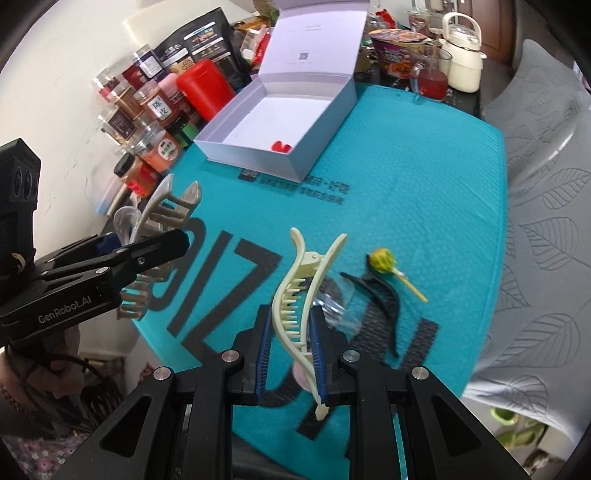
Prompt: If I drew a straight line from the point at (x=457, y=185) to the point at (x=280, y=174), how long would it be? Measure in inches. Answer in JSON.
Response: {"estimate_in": 10.2}

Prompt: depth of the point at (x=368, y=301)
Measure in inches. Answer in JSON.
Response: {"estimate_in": 9.1}

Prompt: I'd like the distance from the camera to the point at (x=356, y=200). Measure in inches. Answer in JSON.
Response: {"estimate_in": 11.0}

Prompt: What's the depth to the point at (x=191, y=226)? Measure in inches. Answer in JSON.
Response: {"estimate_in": 14.0}

